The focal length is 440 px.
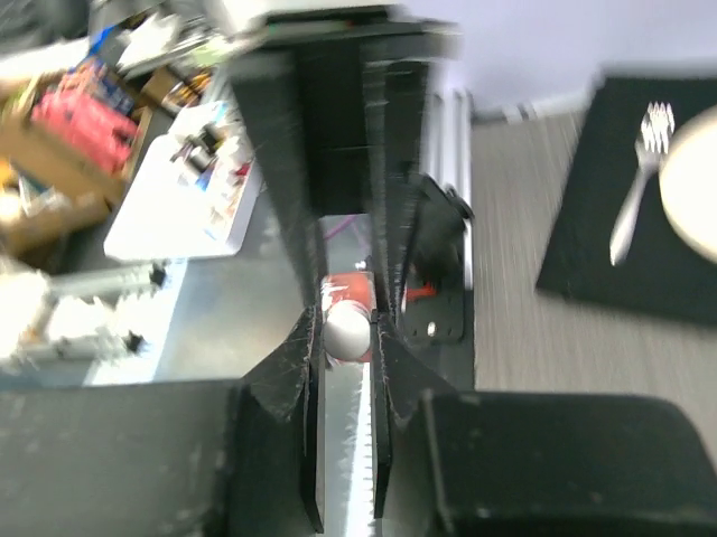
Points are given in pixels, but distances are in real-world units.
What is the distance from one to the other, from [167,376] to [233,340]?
0.113 m

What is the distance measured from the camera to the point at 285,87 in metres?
0.137

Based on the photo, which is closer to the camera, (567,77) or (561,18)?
(561,18)

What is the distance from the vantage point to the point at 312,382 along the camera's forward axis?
8.8 cm

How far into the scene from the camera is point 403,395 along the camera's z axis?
0.251 feet

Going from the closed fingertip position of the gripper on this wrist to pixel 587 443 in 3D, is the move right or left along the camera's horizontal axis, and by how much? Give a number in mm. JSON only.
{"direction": "right", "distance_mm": 19}

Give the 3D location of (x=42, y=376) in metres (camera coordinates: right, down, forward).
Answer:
(-0.526, 0.180, 0.718)

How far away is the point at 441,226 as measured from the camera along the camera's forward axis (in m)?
0.434

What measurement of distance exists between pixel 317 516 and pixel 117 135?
9.393 feet

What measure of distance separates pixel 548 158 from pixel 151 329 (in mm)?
627

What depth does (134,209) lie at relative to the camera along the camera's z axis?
30.68 inches

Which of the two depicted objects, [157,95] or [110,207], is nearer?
[157,95]

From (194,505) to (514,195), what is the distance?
22.89 inches

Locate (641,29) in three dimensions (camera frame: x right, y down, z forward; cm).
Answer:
(35.8, -30.3, 55.2)

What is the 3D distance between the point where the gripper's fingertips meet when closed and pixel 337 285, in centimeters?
1.7

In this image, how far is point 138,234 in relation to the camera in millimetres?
760

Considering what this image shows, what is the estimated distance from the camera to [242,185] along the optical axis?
27.88 inches

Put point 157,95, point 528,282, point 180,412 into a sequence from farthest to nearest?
point 157,95, point 528,282, point 180,412

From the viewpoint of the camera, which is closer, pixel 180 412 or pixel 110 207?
pixel 180 412

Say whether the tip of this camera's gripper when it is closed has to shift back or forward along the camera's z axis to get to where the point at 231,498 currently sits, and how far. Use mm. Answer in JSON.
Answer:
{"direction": "back", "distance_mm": 114}

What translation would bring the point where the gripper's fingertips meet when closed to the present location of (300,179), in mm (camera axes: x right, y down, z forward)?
(-18, -50, 8)

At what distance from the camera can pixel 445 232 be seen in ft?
1.430

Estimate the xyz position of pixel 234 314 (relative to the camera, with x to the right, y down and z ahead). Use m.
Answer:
(-0.180, 0.068, 0.631)

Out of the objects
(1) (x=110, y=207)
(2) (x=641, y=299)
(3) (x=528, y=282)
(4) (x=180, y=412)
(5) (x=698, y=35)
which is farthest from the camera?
(1) (x=110, y=207)

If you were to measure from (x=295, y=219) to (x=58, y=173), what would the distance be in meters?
2.560

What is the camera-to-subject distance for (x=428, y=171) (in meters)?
0.632

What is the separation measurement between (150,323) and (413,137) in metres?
0.651
